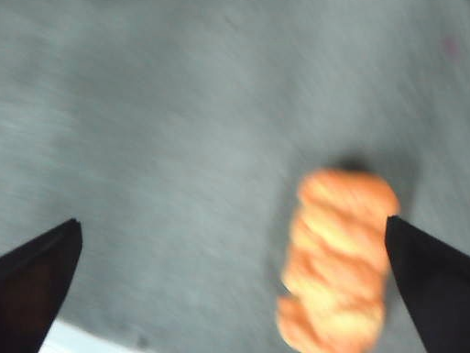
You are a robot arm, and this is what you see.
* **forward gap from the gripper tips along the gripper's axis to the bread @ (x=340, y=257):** 0.086 metres.
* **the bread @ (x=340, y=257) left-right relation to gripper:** Right.
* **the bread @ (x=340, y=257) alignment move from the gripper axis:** 0.059 metres right, 0.076 metres down.
